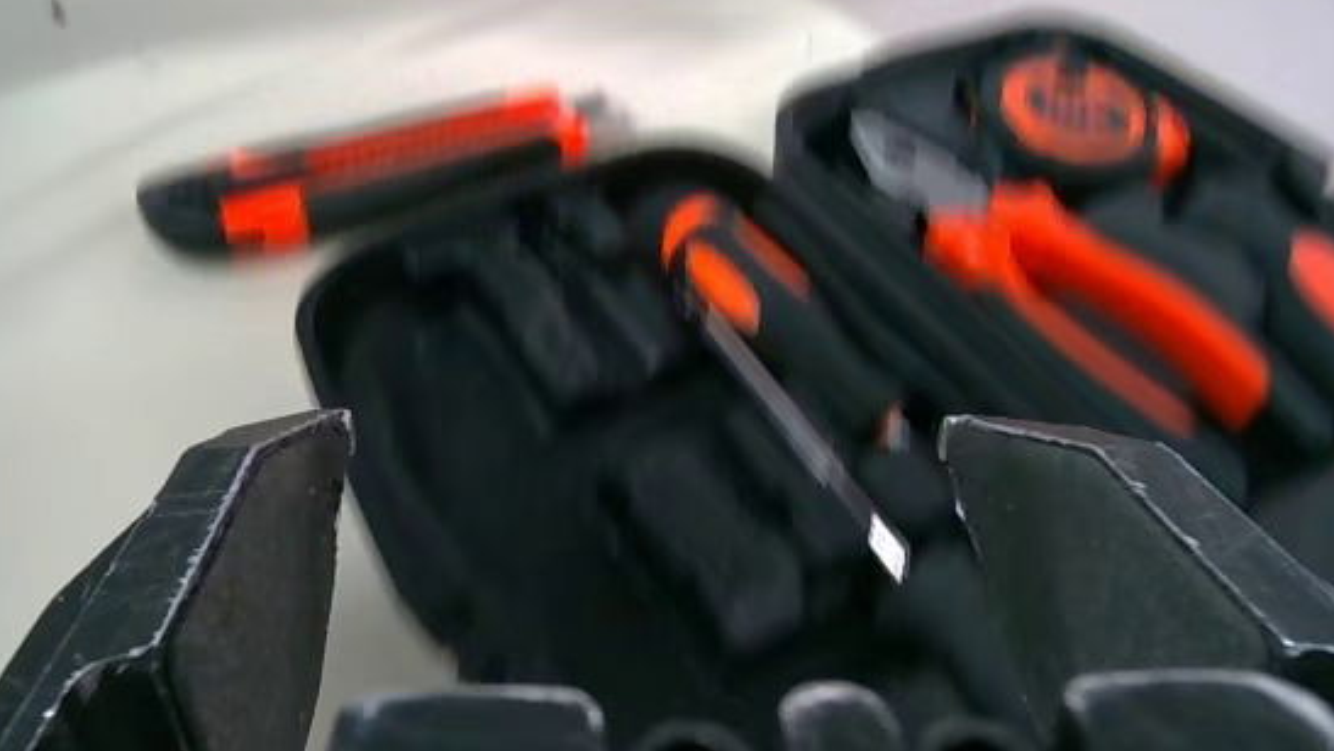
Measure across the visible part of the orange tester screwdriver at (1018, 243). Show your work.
Actual size ≈ 14.4 cm
Endpoints: (851, 124), (1293, 441)
Size in pixels = √((1293 - 851)² + (441 - 124)²) = 544 px
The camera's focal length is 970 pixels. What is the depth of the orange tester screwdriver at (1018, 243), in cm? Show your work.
Depth = focal length · actual size / size in pixels = 970 · 14.4 / 544 = 25.7 cm
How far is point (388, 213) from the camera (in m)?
0.294
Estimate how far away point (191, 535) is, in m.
0.068
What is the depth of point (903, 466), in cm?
21.6
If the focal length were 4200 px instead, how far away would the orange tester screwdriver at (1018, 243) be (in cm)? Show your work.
Depth = focal length · actual size / size in pixels = 4200 · 14.4 / 544 = 111.2 cm
